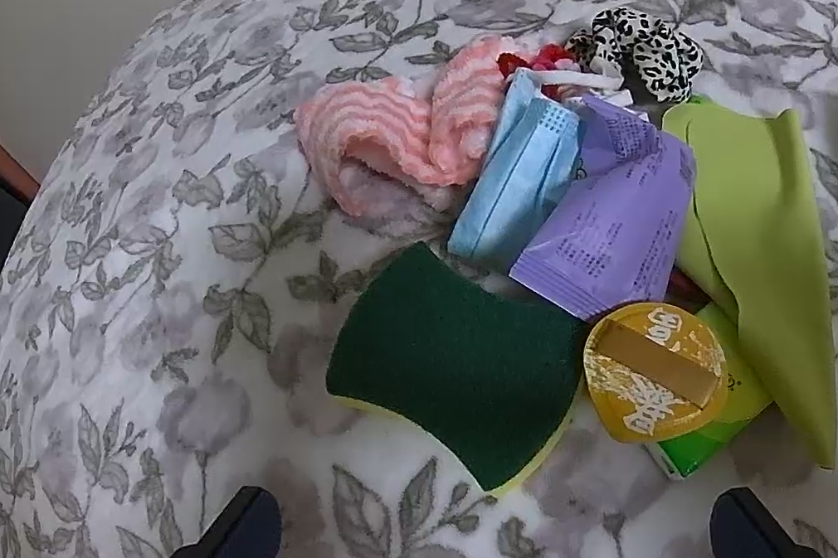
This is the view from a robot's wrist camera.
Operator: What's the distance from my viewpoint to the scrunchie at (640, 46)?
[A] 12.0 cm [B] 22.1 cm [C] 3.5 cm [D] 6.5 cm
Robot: [B]
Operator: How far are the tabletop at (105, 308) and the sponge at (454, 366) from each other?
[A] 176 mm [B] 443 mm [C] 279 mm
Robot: [C]
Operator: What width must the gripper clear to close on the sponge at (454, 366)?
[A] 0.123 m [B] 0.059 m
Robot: [B]
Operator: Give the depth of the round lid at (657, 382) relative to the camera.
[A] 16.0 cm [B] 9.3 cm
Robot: [A]
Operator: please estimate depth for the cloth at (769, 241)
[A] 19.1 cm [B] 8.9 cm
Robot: [A]
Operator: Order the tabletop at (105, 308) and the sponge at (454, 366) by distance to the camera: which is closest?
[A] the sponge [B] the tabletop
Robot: [A]
